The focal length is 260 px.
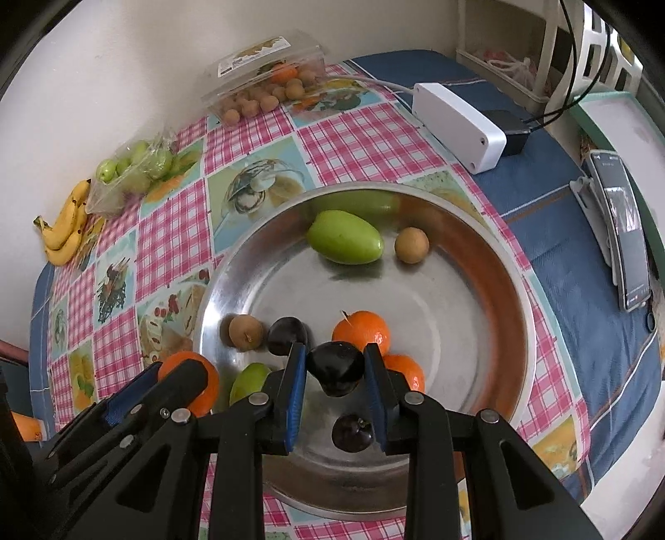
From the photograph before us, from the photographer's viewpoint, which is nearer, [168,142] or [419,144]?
[419,144]

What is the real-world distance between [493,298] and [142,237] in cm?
37.7

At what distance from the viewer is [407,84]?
0.262m

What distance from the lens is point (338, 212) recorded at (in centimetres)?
17.2

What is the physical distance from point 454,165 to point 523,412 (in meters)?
0.214

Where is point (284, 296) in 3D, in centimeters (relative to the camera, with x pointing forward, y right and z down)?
(19.4, -3.6, 0.8)

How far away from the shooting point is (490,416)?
6.3 cm

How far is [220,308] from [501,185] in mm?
269

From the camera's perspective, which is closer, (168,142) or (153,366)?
(153,366)

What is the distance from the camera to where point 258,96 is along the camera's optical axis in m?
0.270

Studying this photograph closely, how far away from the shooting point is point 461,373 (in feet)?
0.492

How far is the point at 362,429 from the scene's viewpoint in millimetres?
136

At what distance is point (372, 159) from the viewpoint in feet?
0.732

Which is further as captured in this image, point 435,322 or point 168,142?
point 168,142

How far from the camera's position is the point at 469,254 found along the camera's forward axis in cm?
15.8

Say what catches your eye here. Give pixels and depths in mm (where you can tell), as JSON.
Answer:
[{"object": "white box", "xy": [458, 124], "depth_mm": 179}, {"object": "green mango", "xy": [344, 242], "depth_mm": 168}, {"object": "dark plum", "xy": [334, 368], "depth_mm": 106}, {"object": "brown longan", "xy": [410, 244], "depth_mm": 166}, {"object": "steel bowl", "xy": [458, 258], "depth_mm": 167}, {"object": "phone", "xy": [622, 240]}]

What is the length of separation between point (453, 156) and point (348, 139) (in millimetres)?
110

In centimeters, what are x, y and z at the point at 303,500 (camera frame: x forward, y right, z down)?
(11.5, -1.7, 13.3)
